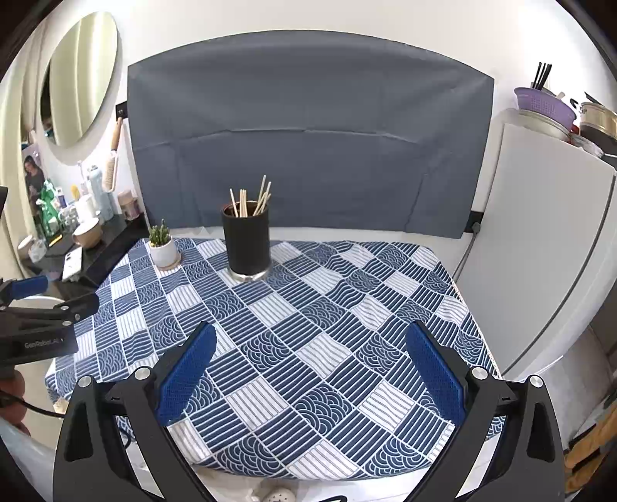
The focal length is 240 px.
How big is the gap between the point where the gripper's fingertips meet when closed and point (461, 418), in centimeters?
9.3

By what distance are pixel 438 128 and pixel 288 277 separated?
23.81 inches

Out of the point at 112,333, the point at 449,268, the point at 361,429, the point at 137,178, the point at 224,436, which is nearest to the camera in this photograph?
the point at 224,436

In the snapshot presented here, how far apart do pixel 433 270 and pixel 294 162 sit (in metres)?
0.495

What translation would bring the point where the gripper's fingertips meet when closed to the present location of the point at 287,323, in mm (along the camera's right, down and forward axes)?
(-41, 94, 325)

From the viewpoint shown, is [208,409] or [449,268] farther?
[449,268]

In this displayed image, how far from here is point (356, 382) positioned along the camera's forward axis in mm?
352

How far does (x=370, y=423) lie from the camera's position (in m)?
0.290

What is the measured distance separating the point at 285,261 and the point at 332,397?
1.221ft

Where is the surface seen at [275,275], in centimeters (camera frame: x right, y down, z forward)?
(-7.6, 4.5, 57.1)

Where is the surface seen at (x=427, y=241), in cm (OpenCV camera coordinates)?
(42.9, -5.4, 77.0)

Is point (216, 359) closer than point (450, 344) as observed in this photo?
Yes

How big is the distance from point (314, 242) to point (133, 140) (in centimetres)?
70.2

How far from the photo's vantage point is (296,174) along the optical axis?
0.645m

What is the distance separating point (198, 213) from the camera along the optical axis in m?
0.715

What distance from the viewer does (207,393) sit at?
12.48 inches

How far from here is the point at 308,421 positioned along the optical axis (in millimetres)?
294

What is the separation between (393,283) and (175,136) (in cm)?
74.0

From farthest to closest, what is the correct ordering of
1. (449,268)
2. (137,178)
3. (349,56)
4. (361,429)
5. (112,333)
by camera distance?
(449,268) → (137,178) → (349,56) → (112,333) → (361,429)

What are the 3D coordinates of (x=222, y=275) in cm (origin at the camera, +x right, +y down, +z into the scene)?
(-21.1, 4.5, 56.2)

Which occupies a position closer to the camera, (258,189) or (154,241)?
(154,241)

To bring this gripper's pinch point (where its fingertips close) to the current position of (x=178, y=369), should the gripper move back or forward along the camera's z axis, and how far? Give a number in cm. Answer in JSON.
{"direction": "back", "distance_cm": 5.6}

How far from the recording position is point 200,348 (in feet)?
0.308

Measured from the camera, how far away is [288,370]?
0.369 m

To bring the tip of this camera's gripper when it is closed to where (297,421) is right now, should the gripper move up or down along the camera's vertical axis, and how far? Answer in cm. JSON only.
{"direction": "down", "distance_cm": 20.9}

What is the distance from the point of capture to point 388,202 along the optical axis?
0.692m

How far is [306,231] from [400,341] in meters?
0.457
